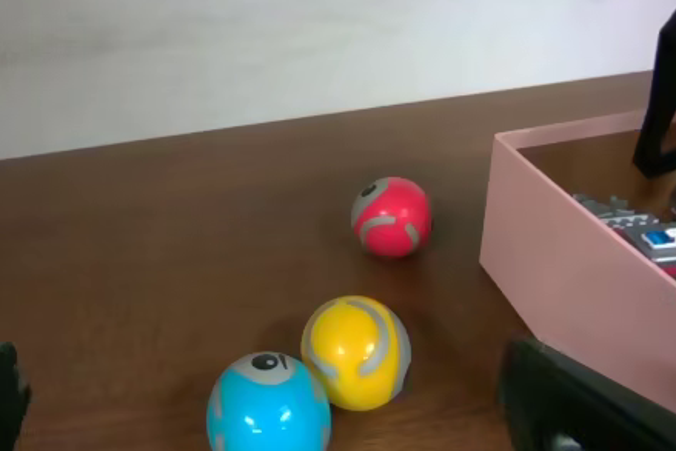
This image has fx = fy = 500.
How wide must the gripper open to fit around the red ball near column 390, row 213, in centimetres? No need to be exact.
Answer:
about 5cm
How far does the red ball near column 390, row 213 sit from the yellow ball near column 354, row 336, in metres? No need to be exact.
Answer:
about 0.12m
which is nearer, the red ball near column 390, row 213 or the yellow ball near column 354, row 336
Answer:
the yellow ball
